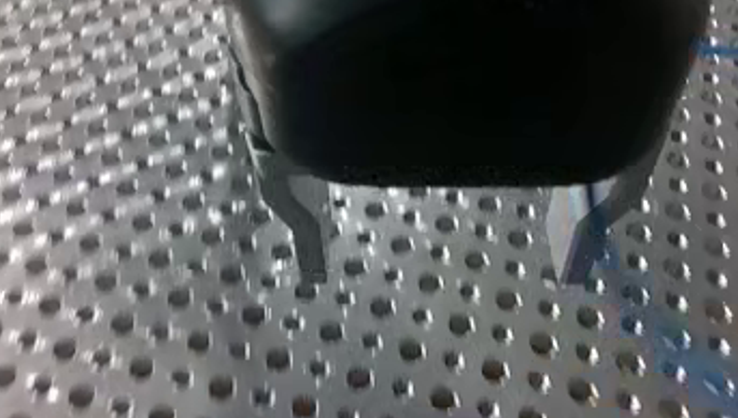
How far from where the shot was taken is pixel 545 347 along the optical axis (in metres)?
0.219

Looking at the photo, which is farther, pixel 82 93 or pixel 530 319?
pixel 82 93

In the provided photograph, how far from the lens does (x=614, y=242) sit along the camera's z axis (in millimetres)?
242

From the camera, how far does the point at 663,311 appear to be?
0.732 feet

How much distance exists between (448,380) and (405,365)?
0.015 meters

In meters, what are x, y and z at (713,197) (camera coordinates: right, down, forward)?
(0.135, -0.005, 0.254)

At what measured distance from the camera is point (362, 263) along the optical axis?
0.791ft

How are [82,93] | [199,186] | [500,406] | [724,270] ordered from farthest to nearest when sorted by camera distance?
[82,93]
[199,186]
[724,270]
[500,406]

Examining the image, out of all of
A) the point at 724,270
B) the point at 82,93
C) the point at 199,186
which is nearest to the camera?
the point at 724,270

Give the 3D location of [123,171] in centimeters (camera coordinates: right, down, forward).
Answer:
(-10.0, -1.5, 27.3)

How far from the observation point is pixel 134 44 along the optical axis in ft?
1.065

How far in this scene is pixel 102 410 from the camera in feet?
0.687

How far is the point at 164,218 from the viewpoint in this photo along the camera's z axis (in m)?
0.256

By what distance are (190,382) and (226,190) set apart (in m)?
0.081

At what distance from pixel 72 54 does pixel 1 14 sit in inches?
2.21

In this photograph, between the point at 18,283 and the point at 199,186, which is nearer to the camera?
the point at 18,283

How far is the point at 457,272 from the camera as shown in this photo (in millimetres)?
236

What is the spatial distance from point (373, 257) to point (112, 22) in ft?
0.639

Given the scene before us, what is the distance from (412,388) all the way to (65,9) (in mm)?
266

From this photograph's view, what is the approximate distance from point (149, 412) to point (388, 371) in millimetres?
77

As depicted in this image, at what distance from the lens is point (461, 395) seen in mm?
207

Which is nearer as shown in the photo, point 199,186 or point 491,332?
point 491,332

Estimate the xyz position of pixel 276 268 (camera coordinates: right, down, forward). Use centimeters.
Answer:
(-3.4, 2.2, 24.0)
